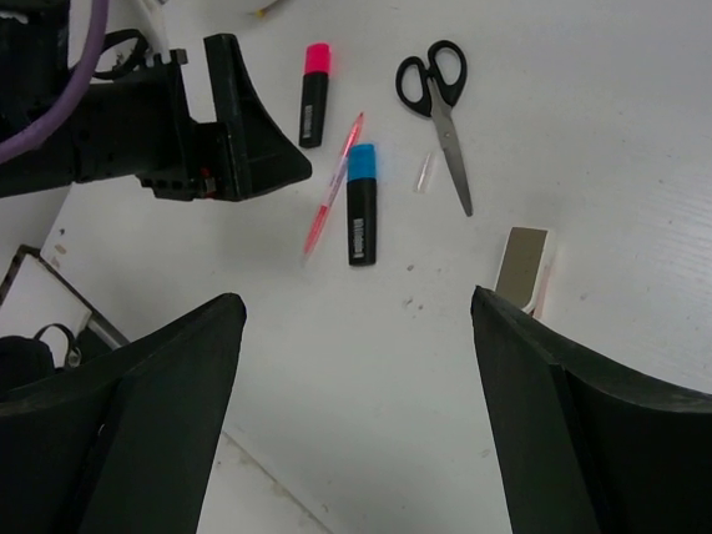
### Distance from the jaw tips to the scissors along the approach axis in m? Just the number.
0.274

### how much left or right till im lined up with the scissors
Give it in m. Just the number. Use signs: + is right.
0.061

